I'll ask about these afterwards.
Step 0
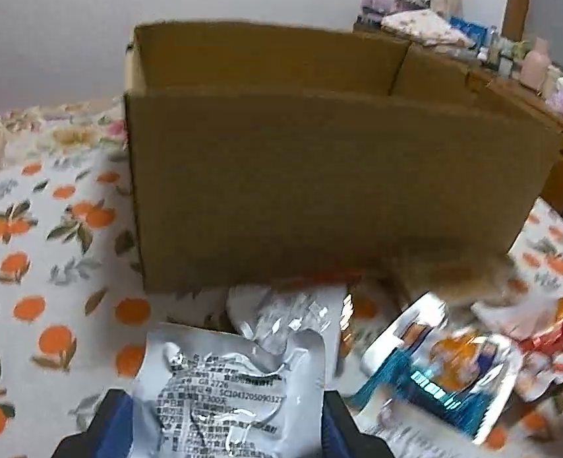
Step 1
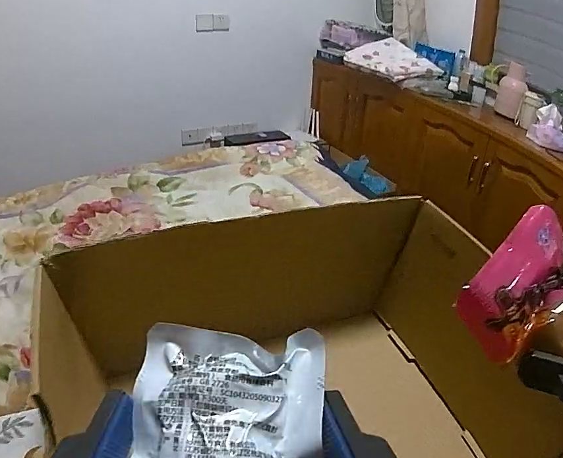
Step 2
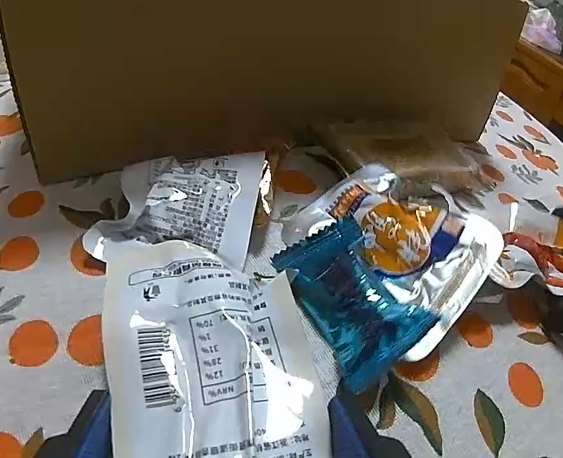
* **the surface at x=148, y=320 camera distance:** 0.114 m
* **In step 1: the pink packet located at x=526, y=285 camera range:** 0.149 m
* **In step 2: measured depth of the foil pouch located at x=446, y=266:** 0.150 m
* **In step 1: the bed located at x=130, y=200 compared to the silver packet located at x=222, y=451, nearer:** The silver packet
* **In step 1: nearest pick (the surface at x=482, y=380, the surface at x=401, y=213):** The surface at x=482, y=380
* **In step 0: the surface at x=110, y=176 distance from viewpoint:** 0.334 m
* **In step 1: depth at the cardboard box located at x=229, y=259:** 0.284 m
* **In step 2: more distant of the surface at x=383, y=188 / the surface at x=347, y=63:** The surface at x=347, y=63
